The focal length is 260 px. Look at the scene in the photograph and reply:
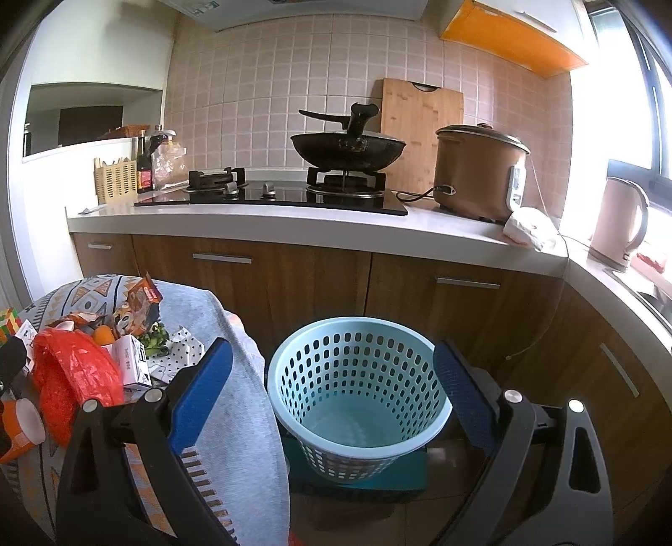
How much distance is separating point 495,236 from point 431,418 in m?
0.355

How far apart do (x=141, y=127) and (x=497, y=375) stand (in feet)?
5.279

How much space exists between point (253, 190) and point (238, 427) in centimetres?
58.4

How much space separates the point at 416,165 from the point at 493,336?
63.6 centimetres

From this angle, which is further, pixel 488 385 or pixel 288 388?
pixel 288 388

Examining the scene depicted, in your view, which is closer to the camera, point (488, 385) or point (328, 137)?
point (488, 385)

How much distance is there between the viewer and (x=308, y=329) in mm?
428

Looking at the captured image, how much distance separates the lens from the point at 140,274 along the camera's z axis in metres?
0.559

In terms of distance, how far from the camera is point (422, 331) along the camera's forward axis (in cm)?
52.7

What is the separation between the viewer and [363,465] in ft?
0.924

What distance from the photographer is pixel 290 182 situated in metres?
0.853

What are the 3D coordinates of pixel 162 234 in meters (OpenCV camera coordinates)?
(-0.386, -0.086, 0.483)

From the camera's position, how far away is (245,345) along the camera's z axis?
0.308 m

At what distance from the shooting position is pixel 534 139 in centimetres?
75.1

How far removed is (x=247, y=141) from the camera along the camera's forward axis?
0.924 m

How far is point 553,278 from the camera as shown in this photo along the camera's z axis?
419mm

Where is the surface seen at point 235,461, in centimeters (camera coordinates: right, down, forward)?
(-9.0, 17.0, 17.5)

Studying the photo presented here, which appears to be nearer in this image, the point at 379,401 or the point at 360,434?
the point at 360,434

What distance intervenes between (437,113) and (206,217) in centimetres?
85.1

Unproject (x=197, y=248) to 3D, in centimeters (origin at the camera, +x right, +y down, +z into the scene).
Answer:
(-29.6, -5.2, 49.9)

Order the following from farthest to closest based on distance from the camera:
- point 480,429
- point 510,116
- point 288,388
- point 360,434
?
point 510,116, point 360,434, point 288,388, point 480,429

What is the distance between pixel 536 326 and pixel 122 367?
0.766 m

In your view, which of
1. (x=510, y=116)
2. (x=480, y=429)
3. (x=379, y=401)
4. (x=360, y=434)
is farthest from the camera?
(x=510, y=116)
